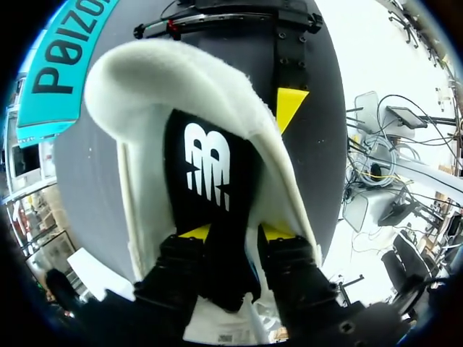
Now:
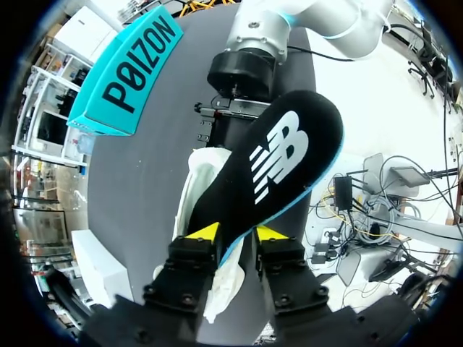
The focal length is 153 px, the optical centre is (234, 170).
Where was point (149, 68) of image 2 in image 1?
[85, 35]
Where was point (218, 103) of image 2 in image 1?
[173, 14]
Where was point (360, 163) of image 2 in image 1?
[352, 101]
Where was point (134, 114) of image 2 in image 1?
[73, 93]
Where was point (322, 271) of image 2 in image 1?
hidden
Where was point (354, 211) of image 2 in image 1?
[352, 152]
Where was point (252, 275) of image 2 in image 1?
hidden
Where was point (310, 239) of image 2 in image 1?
hidden
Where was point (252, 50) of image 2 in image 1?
out of view
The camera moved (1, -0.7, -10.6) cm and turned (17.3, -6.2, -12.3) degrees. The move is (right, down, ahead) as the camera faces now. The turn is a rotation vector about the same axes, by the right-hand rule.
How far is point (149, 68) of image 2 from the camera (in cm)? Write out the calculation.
Match in image 1: (85, 35)
Lens distortion: too large to triangulate
Depth by eye ≈ 29.4 cm
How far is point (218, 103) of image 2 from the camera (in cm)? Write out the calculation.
Match in image 1: (173, 14)
Lens distortion: too large to triangulate
Depth by eye ≈ 20.3 cm
